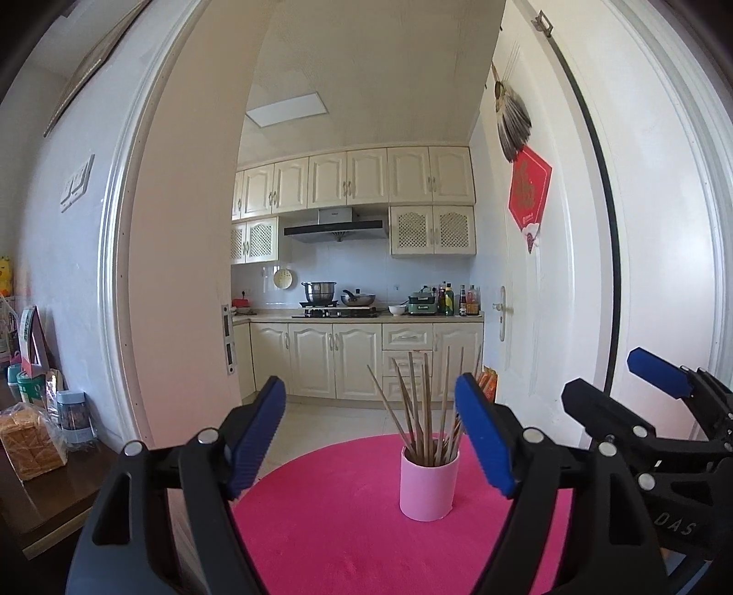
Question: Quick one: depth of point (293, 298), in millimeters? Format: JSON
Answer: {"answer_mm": 2826}

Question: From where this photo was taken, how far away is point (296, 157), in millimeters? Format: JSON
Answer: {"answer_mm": 2364}

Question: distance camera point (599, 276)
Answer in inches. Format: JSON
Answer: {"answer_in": 16.8}

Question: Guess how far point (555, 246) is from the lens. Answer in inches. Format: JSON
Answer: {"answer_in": 25.1}

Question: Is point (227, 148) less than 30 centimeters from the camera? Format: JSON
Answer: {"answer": false}

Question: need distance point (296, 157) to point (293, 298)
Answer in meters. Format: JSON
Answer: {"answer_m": 1.422}

